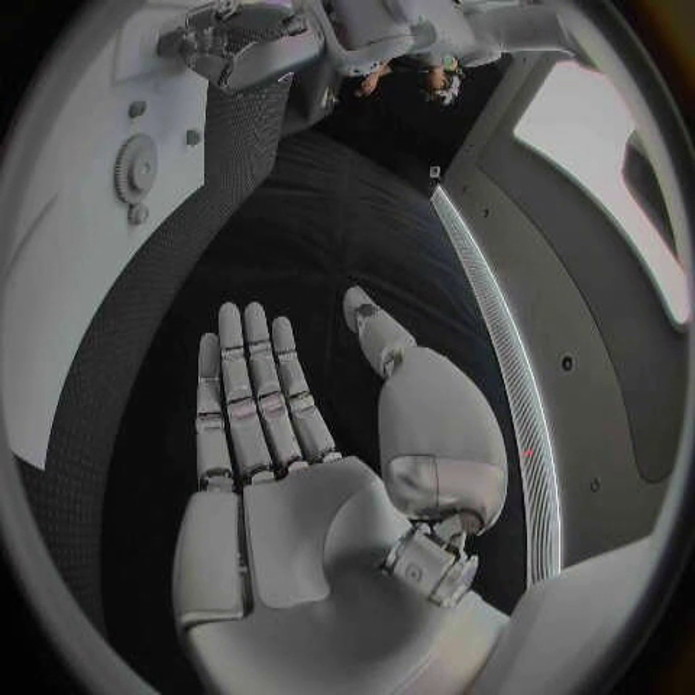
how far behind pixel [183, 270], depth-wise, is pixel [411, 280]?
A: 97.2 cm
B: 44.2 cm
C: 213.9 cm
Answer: A
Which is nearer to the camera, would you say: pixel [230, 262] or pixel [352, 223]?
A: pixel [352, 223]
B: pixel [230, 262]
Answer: B
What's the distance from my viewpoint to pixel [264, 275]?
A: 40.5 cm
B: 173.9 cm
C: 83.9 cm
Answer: C
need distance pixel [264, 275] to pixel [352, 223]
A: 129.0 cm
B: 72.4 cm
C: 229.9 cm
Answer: B
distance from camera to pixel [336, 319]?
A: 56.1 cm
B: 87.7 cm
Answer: B
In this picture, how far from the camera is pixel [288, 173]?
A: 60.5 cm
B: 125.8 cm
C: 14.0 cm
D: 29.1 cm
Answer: B
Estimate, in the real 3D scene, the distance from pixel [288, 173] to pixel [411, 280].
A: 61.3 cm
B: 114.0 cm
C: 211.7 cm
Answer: B
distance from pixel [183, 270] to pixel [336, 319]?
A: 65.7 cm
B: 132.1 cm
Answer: A
